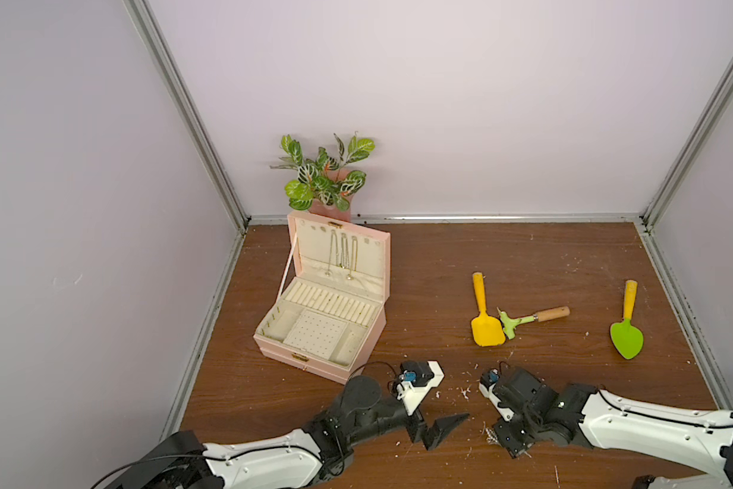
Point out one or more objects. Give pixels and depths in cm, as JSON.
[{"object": "potted plant pink vase", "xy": [324, 186], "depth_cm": 90.6}, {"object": "yellow toy shovel", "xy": [487, 330], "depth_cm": 99.8}]
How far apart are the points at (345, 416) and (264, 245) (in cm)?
71.7
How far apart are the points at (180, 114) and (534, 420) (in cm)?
97.3
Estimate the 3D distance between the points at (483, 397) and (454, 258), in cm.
39.2
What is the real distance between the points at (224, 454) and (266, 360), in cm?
48.0
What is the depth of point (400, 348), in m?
0.985
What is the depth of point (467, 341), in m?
0.990
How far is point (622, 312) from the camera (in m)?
1.028
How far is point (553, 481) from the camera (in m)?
0.804
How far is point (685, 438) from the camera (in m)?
0.483
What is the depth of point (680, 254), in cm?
118.4
